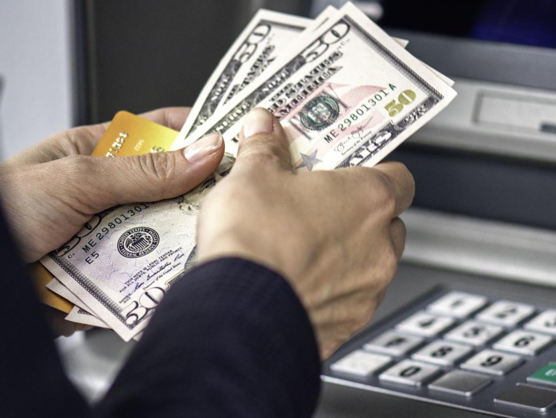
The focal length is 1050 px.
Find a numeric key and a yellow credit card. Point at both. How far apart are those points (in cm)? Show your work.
Numeric key: at (443, 352), depth ≈ 39.2 cm
Yellow credit card: at (110, 146), depth ≈ 41.6 cm
Offset in the image plane ≈ 15.1 cm
Depth offset = 41.6 − 39.2 = 2.4 cm
Total distance = √(offset in the image plane² + depth offset²) = √(15.1² + 2.4²) = 15.3 cm
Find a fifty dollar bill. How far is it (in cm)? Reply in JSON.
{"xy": [322, 130], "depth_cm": 39.0}
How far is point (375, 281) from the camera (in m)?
0.33
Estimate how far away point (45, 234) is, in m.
0.38
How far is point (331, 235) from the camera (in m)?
0.32
